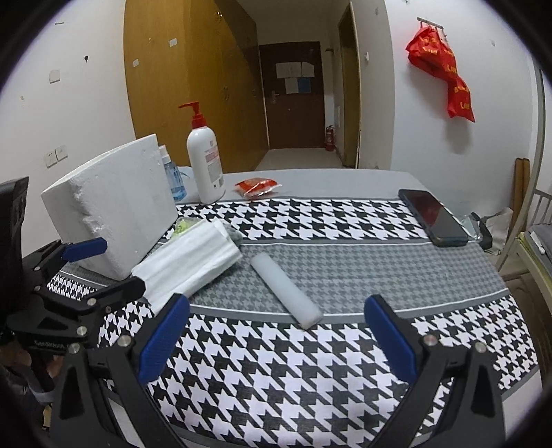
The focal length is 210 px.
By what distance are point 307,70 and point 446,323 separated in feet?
12.753

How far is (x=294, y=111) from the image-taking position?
3250mm

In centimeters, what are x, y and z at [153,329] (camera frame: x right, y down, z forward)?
(-5.3, 4.1, 7.2)

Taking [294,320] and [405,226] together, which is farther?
[405,226]

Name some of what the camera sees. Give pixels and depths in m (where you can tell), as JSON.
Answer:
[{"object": "houndstooth cloth", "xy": [276, 361], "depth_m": 0.151}, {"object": "red packet", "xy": [257, 186], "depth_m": 0.377}, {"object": "white foam stick", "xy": [286, 291], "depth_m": 0.198}, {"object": "table", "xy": [310, 179], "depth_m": 0.441}, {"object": "small blue spray bottle", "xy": [172, 179]}, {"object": "dark phone", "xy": [432, 216], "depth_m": 0.273}]

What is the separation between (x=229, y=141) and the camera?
1.882 metres

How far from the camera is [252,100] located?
2532 mm

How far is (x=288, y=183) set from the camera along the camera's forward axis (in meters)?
0.438

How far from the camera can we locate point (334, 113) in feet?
10.327

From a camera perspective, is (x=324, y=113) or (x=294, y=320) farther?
(x=324, y=113)

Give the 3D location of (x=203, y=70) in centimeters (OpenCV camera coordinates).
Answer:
(-55.8, -125.1, 118.1)

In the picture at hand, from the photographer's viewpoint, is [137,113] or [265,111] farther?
[265,111]

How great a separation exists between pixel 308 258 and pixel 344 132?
107.10 inches

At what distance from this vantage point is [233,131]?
1940mm

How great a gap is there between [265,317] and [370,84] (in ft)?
5.832

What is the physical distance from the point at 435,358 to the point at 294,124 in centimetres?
390.5

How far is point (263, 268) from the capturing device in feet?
0.746

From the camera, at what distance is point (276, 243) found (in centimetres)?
27.7
